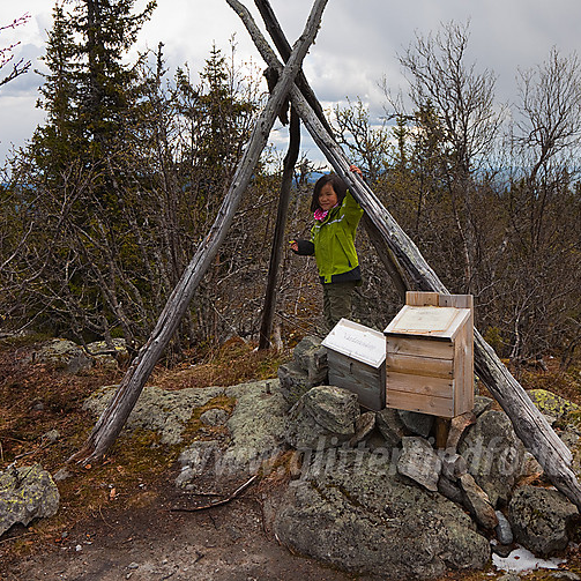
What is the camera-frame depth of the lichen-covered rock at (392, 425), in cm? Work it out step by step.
Edge pixels: (379, 410), (399, 444)
True size across the line of sight: about 28.7 cm
Size in the image = sqrt((399 - 379)^2 + (444 - 410)^2) = 39 px
Focal length: about 530 px
Distance from the camera = focal length * true size / size in the image = 530 * 28.7 / 39 = 390.0 cm
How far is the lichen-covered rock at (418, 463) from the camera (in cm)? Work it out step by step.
Edge pixels: (419, 437), (419, 485)
True size across the line of sight: about 32.6 cm
Size in the image = 485 - 437 = 48 px
Distance from the camera = focal length * true size / size in the image = 530 * 32.6 / 48 = 360.0 cm
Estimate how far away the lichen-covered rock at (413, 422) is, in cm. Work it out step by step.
Edge pixels: (397, 413), (434, 421)
True size across the line of sight: about 27.3 cm
Size in the image = sqrt((434 - 397)^2 + (421 - 413)^2) = 38 px
Distance from the camera = focal length * true size / size in the image = 530 * 27.3 / 38 = 380.8 cm
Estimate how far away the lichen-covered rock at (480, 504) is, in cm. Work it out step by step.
Edge pixels: (461, 475), (494, 528)
True size across the line of sight: about 40.4 cm
Size in the image = sqrt((494 - 461)^2 + (528 - 475)^2) = 62 px
Distance from the camera = focal length * true size / size in the image = 530 * 40.4 / 62 = 345.4 cm
